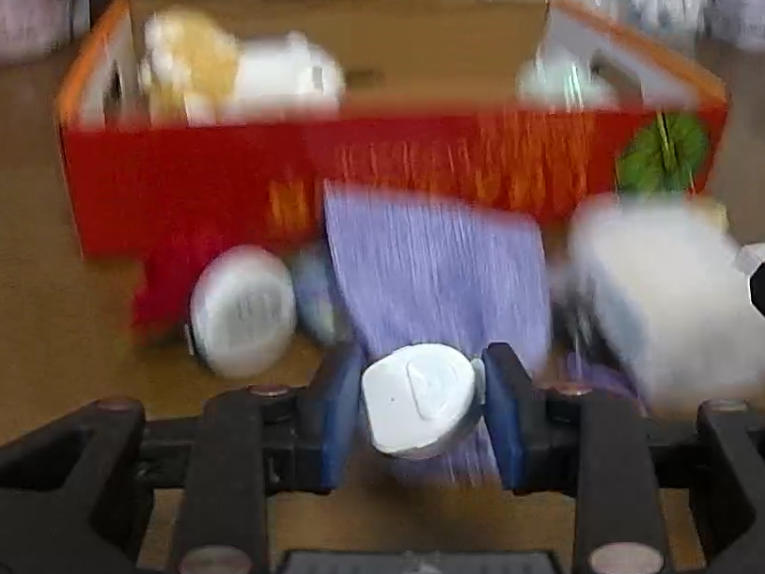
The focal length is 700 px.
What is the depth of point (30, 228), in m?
0.317
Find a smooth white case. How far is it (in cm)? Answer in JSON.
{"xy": [423, 396], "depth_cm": 13.4}
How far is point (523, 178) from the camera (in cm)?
33.1
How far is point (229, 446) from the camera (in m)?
0.085
